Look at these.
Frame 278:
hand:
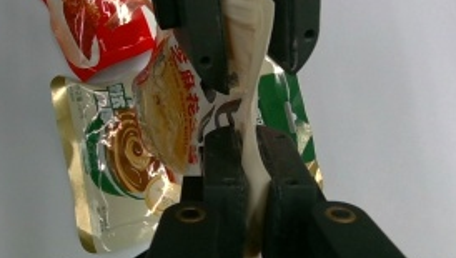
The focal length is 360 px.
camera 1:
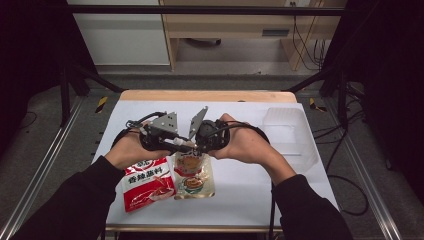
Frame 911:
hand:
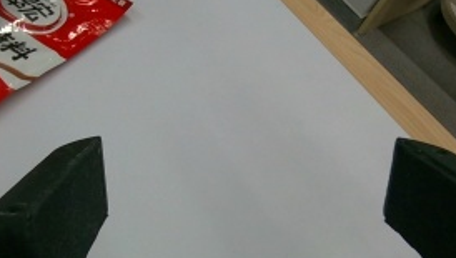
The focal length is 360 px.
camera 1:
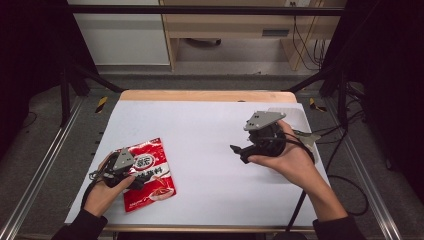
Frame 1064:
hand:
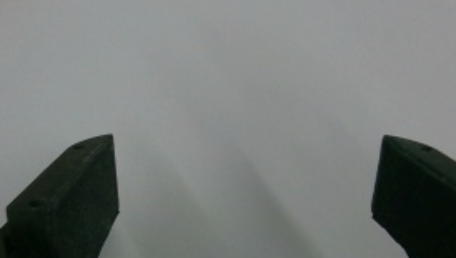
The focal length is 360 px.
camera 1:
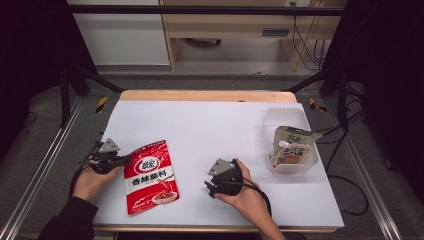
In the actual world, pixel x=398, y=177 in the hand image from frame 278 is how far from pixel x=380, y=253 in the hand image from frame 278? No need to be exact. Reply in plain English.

My estimate is 278 millimetres.

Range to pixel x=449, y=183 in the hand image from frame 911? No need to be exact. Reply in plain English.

Roughly 77 millimetres from the viewpoint.

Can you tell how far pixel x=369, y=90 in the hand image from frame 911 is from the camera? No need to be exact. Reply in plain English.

That's 479 millimetres.

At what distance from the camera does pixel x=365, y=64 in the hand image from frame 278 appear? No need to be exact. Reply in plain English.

About 321 millimetres.

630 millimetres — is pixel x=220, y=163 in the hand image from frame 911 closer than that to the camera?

yes

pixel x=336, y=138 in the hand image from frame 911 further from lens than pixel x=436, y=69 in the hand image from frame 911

no

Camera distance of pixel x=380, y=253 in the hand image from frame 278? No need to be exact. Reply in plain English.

Somewhere near 59 millimetres.

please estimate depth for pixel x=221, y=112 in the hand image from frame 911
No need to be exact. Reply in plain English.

The camera is 368 millimetres from pixel x=221, y=112 in the hand image from frame 911.

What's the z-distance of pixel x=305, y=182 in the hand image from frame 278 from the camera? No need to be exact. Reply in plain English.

It's 76 millimetres away.

